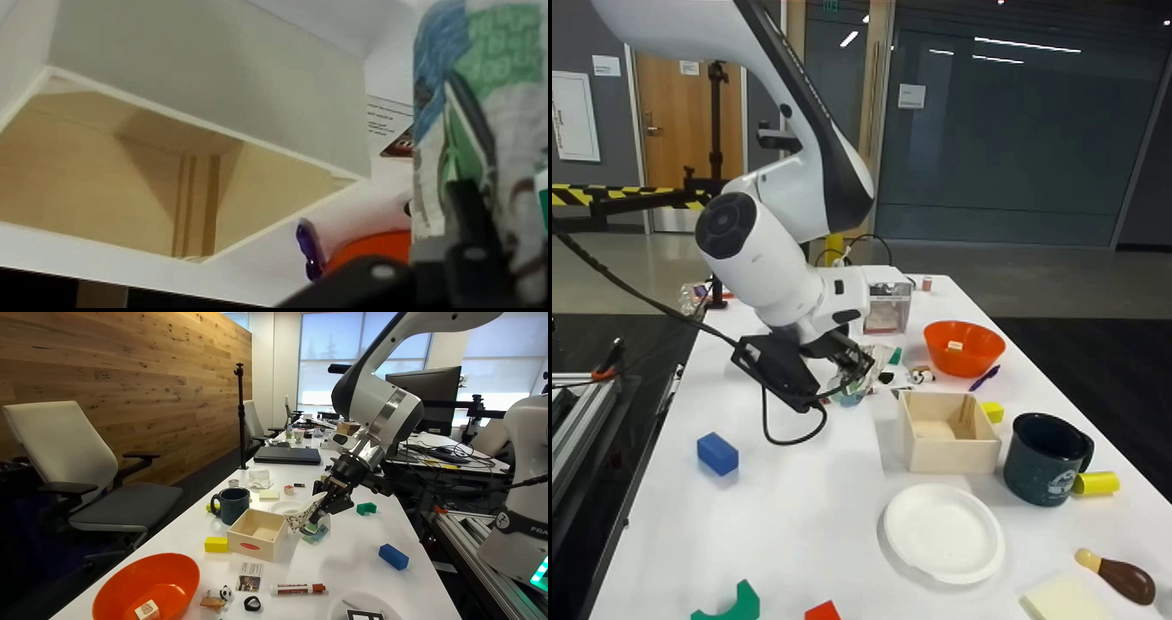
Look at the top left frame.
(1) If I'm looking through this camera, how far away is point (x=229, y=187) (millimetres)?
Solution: Around 353mm
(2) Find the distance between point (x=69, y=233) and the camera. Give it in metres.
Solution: Around 0.329m
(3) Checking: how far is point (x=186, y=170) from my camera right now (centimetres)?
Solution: Around 37.0cm
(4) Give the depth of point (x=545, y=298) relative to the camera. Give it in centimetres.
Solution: Around 11.3cm
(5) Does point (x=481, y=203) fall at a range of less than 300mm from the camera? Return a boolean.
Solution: True
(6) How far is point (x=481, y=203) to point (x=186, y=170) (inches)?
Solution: Around 9.5in
